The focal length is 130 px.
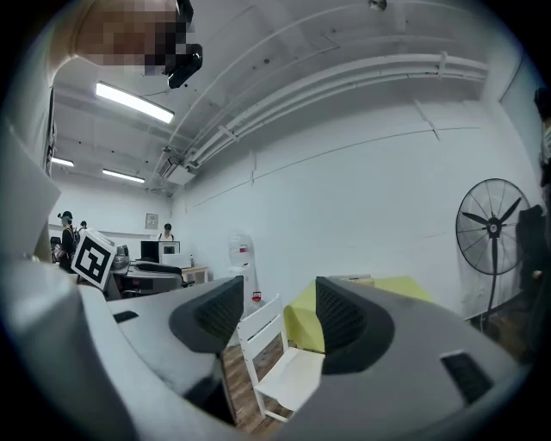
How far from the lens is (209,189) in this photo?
115.71 inches

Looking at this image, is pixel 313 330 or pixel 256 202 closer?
pixel 313 330

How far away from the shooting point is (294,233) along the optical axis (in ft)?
5.289

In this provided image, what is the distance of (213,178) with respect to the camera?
2920 millimetres

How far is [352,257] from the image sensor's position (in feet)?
3.961

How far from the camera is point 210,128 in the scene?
2.074 metres

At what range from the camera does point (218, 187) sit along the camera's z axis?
2726mm

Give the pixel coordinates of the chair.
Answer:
[284,370]

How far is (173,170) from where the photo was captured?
280.0cm

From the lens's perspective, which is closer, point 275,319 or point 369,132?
point 275,319

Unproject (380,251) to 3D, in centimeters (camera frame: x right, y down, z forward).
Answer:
(102.5, 33.6, 106.8)

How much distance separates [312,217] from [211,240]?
7.249 ft

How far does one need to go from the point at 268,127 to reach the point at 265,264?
7.779ft

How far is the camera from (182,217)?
3814 mm

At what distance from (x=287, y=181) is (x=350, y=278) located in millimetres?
1396

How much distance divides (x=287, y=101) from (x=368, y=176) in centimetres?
133.6

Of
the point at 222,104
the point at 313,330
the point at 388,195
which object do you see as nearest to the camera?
the point at 313,330

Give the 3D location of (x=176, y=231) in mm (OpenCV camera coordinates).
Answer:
(-3643, 515, 4068)
